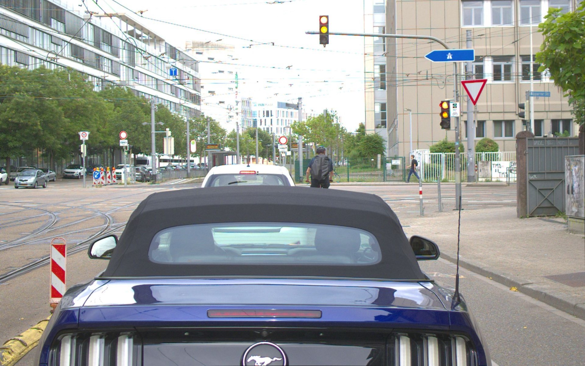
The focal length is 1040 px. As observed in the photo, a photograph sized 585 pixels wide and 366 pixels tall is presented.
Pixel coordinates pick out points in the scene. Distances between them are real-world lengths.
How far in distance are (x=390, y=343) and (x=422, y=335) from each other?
12 centimetres

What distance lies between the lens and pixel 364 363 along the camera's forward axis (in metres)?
3.59

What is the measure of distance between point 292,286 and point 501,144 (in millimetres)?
71310

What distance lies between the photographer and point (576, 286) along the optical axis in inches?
478

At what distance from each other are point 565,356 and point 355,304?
16.0ft

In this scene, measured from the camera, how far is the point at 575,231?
1954cm

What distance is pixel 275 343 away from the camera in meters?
3.55

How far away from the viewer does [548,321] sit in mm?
10329

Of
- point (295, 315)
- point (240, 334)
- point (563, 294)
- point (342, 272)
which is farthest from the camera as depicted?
point (563, 294)

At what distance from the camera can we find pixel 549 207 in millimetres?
23409

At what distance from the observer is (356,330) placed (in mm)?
3589

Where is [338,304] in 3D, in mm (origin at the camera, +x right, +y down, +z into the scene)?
(184, 475, 4002)

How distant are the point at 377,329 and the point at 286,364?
0.34 meters

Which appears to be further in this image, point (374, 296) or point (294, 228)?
point (294, 228)

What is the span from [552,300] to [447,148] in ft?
207

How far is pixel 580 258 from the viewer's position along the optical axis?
14.9 meters

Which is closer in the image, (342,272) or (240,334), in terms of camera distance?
(240,334)

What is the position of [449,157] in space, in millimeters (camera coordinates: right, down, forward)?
(11231, -1508, 73769)

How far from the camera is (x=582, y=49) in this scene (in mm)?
25915

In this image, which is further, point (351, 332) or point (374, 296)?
point (374, 296)

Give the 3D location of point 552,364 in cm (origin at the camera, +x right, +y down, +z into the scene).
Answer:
(201, 141, 801)

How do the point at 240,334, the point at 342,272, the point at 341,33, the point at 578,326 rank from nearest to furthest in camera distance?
the point at 240,334
the point at 342,272
the point at 578,326
the point at 341,33

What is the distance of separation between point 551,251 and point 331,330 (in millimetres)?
13502
